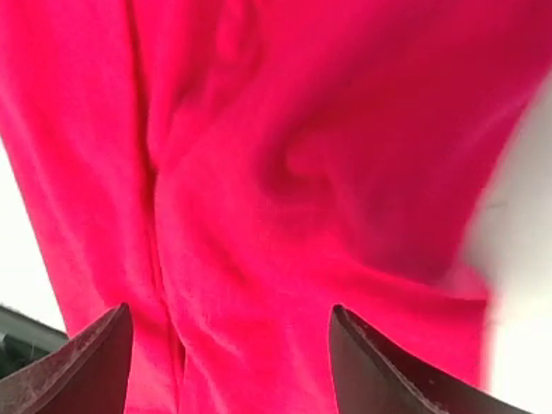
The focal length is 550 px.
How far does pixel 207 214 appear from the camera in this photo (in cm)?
18.4

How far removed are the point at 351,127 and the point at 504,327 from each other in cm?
7.3

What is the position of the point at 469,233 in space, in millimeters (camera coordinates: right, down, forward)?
(53, 8, 154)

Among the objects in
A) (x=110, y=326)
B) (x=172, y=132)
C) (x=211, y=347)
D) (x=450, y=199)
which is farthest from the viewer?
(x=211, y=347)

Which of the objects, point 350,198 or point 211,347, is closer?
point 350,198

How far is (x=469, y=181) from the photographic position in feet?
0.475

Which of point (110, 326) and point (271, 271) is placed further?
point (271, 271)

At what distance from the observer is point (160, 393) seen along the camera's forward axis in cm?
24.1

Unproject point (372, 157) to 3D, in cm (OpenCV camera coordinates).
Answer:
(2.6, -1.3, 15.4)

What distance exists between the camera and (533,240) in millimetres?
146

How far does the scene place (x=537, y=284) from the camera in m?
0.150

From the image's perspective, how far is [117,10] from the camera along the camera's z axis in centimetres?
17.7

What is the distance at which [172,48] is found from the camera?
0.549ft

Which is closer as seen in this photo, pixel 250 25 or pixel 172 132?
pixel 250 25

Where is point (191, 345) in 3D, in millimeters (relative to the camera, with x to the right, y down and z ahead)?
(-33, 54, 209)

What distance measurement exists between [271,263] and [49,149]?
0.102 meters

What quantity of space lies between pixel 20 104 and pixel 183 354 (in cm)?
11.9

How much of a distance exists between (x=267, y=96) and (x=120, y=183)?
0.075 m

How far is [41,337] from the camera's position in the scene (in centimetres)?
31.7

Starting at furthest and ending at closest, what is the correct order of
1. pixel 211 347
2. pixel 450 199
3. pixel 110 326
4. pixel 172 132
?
pixel 211 347, pixel 172 132, pixel 450 199, pixel 110 326

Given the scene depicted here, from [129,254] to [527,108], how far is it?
0.482 ft

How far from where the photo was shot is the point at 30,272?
0.293 metres

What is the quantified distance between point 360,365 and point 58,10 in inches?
6.23
